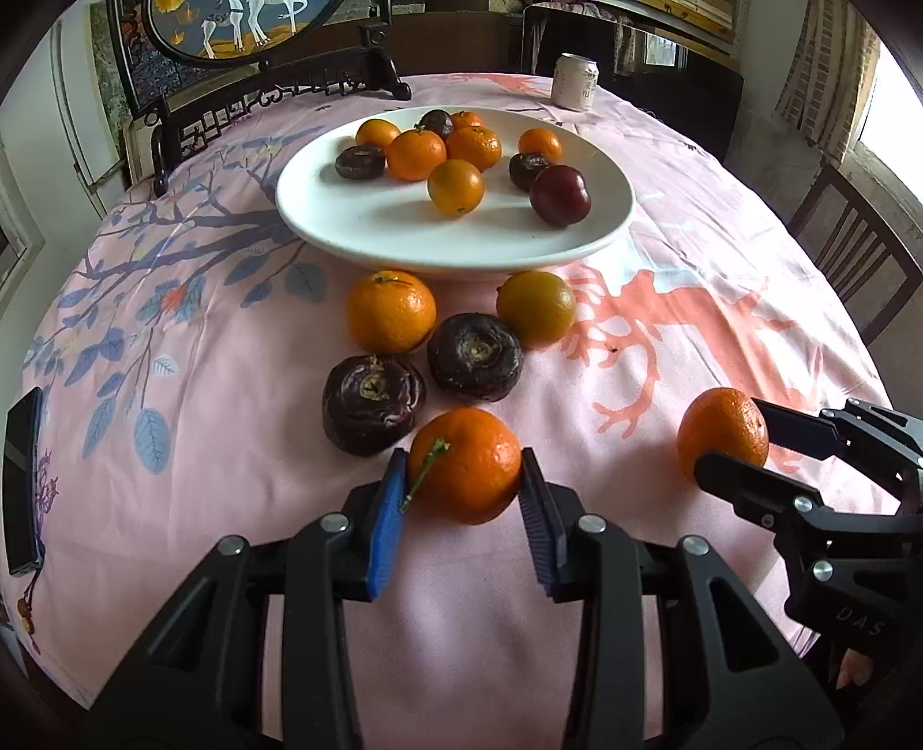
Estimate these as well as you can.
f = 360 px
Input: the fruit at column 389, row 306, width
[A] 40 millimeters
[B] 58 millimeters
[C] 27 millimeters
[D] 84 millimeters
Output: A
Input: need distance the white plate at column 382, row 222 to the orange at column 469, row 483
[A] 255 millimeters
[B] 180 millimeters
Output: B
Input: Order the fruit at column 389, row 306 and the orange at column 469, row 483 by distance to the camera: which is closest?
[A] the fruit
[B] the orange
Output: B
Input: Width of the orange at column 469, row 483 please.
[A] 72 millimeters
[B] 36 millimeters
[C] 18 millimeters
[D] 146 millimeters
Output: B
Input: camera to the white plate distance pls
[A] 686 millimeters
[B] 384 millimeters
[C] 215 millimeters
Output: C
